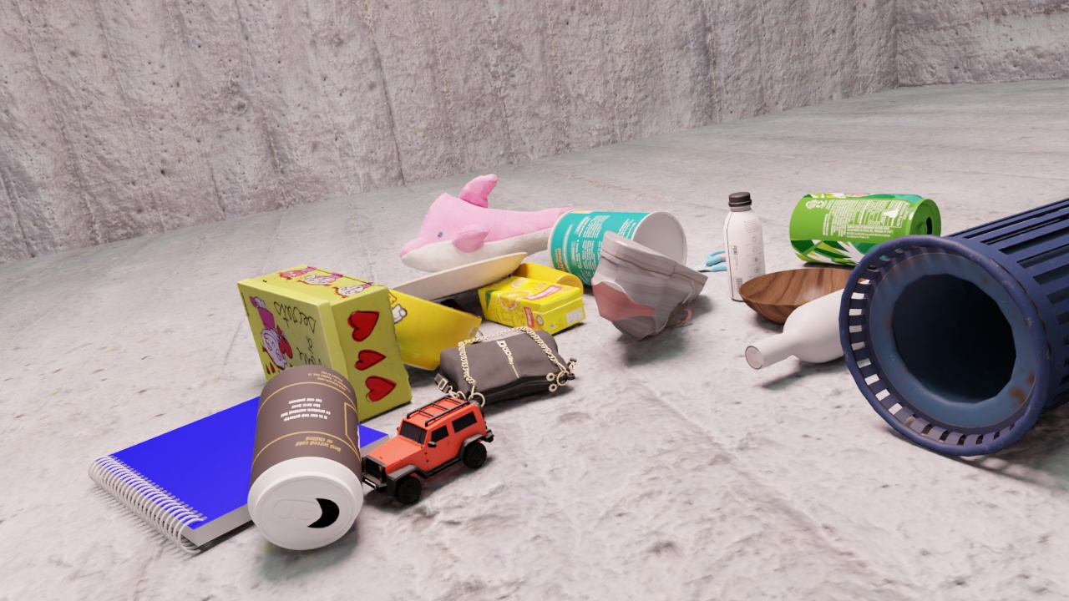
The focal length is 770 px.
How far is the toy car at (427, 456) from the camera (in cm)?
56.4
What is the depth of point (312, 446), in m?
0.499
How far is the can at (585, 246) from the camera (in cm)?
94.8
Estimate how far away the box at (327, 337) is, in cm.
76.1
